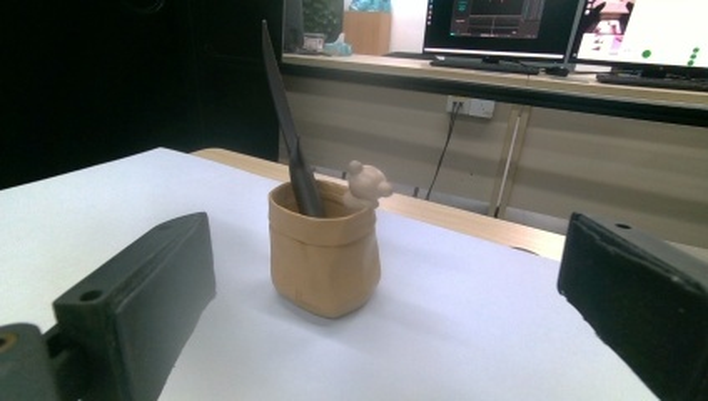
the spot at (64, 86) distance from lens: 1.11 metres.
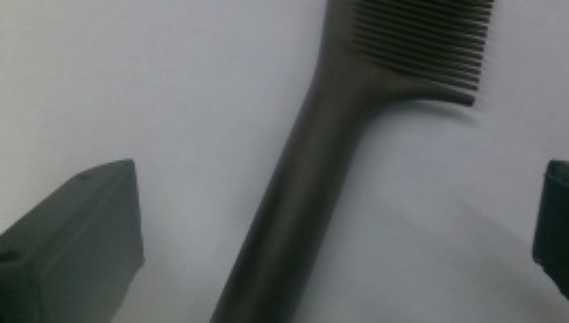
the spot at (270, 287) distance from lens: 0.12 metres.
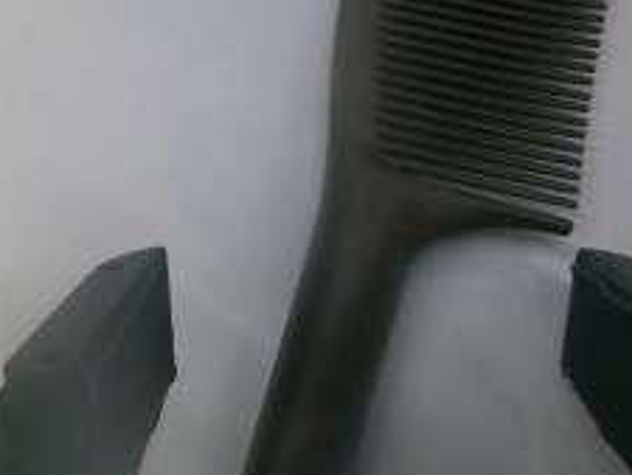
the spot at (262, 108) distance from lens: 0.13 metres.
